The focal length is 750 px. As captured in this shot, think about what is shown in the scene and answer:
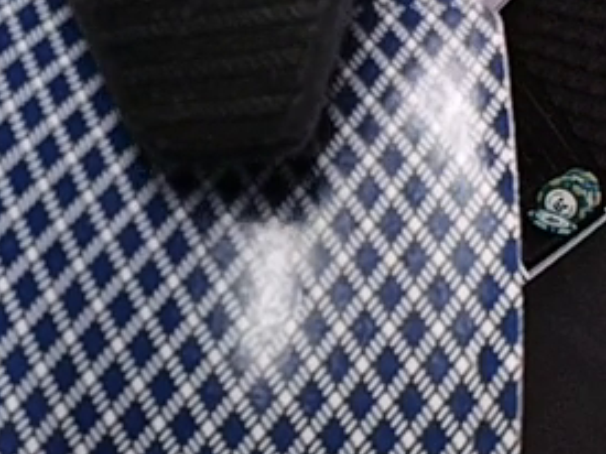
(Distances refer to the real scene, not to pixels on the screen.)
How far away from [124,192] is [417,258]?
2.6cm

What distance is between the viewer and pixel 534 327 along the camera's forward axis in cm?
50.7

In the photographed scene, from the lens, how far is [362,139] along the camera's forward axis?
6.7 cm

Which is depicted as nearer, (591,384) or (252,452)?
(252,452)

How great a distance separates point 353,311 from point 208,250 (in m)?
0.013

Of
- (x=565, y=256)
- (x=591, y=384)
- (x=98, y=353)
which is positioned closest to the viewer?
(x=98, y=353)

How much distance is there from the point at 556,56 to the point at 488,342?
2.007 feet

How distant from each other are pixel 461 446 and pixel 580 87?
1.994ft

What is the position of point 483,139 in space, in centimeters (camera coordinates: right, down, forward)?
(1.7, -0.8, 6.8)

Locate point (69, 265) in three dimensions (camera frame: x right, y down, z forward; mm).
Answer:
(-19, 3, 58)

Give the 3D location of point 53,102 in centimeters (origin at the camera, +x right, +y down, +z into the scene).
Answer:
(-2.1, -1.1, 6.1)

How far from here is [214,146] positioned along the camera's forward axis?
0.061 meters

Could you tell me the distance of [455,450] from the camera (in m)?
0.059

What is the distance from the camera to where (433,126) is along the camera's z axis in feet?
0.224

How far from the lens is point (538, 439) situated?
1.471 feet

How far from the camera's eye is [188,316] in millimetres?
60

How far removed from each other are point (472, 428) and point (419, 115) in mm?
28

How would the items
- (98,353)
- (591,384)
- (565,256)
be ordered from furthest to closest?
(565,256), (591,384), (98,353)

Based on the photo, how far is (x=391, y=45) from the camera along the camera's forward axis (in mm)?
70

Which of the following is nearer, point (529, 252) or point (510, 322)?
point (510, 322)

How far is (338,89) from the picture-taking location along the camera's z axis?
0.069 meters

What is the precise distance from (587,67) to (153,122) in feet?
1.993
